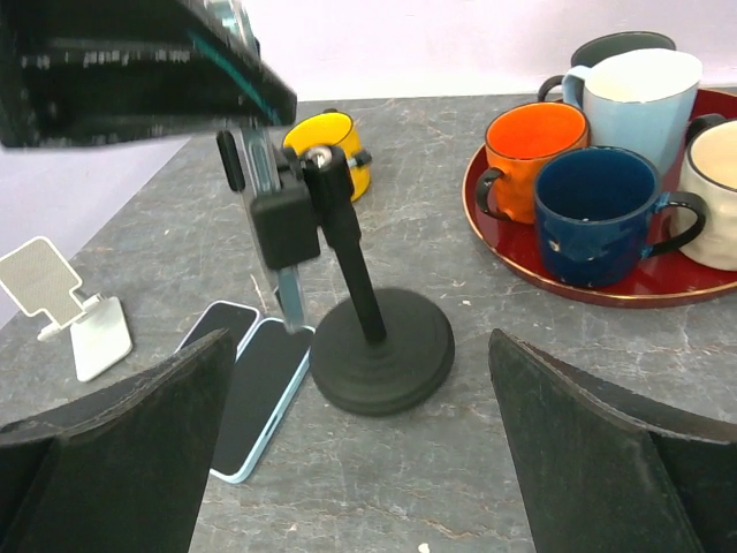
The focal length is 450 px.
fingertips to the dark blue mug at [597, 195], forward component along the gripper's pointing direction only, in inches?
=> 9 inches forward.
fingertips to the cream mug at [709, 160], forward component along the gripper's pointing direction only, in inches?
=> 8 inches forward.
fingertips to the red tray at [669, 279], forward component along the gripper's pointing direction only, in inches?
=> 6 inches forward.
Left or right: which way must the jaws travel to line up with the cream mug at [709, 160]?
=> Going by the photo, right.
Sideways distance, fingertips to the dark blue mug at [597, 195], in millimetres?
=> 204 millimetres right, approximately.
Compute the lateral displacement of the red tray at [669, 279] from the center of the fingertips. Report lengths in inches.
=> That's 10 inches right.
